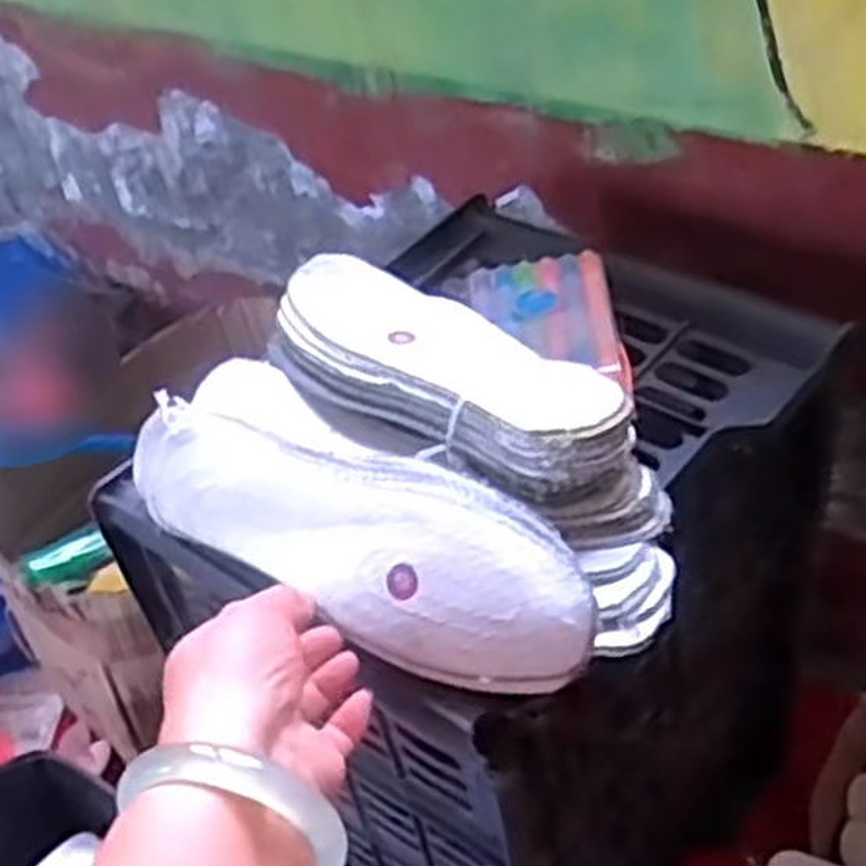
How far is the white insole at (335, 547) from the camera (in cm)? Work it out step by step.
Opposite edges: (141, 429), (589, 661)
True size ≈ 23.0 cm
Size in the image = √((589 − 141)² + (661 − 429)²) = 505 px
Focal length ≈ 1140 px
Depth = focal length × true size / size in the image = 1140 × 23.0 / 505 = 51.9 cm
